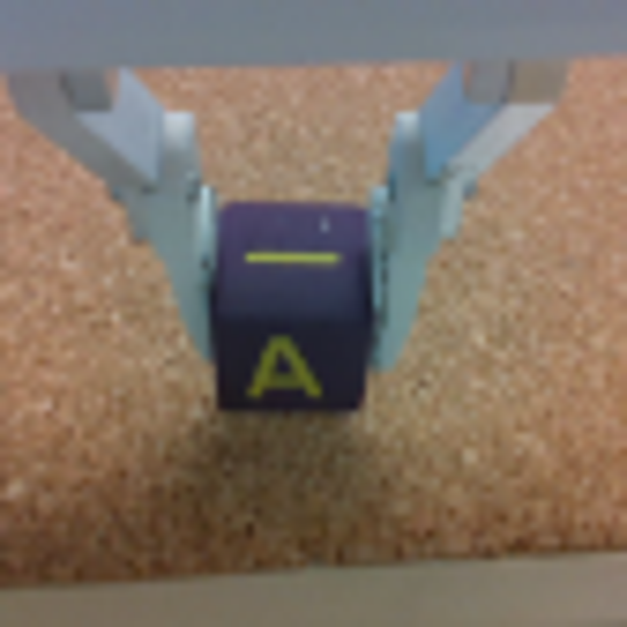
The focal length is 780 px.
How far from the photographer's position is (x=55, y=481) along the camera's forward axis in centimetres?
19.4

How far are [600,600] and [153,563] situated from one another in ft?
0.35

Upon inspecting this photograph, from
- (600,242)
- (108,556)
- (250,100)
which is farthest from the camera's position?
(250,100)

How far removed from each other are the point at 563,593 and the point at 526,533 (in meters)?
0.02

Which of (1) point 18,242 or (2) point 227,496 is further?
(1) point 18,242

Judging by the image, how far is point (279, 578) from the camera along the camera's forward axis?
0.18 meters

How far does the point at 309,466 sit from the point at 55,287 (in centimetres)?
10.0

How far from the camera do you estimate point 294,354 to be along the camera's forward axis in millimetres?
204

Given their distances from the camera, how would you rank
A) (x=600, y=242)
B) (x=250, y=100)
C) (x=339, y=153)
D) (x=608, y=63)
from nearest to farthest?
(x=600, y=242) < (x=339, y=153) < (x=250, y=100) < (x=608, y=63)

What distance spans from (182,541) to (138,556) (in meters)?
0.01

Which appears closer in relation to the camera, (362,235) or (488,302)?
(362,235)

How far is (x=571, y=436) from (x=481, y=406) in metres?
0.03

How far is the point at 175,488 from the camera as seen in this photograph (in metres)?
0.20

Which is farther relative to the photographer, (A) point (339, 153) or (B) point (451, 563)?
(A) point (339, 153)

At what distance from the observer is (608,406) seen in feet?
0.78

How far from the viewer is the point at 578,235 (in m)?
0.30

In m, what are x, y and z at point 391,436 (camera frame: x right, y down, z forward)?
(0.020, 0.034, 0.217)

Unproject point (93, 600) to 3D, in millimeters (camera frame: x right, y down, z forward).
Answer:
(-50, 63, 174)

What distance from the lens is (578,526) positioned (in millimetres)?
204

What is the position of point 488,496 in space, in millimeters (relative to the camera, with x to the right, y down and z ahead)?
(44, 48, 207)

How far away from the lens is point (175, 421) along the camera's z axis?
21.2 cm

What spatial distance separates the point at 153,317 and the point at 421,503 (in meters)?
0.10

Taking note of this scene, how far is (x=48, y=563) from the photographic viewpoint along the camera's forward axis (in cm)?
17.9
